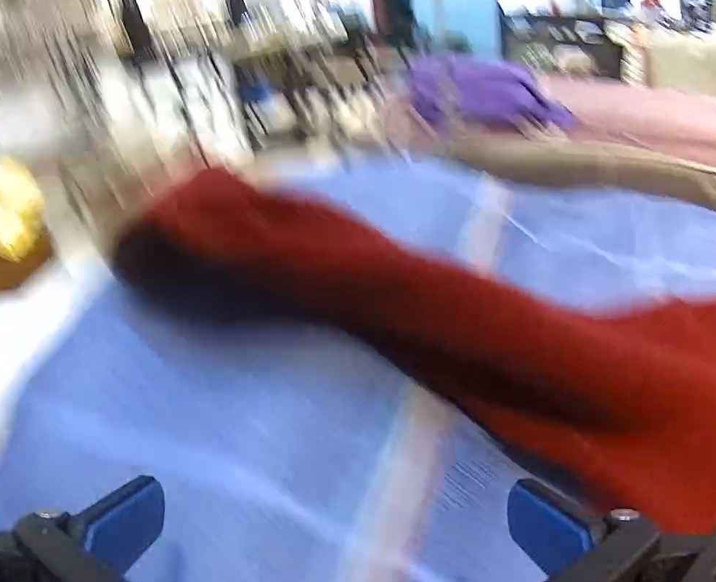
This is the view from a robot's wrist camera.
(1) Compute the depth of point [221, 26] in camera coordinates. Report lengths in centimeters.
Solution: Roughly 382.4 cm
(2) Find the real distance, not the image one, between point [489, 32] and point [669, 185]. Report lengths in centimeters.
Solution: Roughly 404.1 cm
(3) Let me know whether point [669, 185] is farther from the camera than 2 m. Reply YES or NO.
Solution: NO
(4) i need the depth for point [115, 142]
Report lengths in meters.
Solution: Roughly 2.737 m
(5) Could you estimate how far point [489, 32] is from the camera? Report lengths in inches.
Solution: Roughly 164.6 in
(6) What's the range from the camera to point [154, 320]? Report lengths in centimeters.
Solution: Roughly 28.5 cm
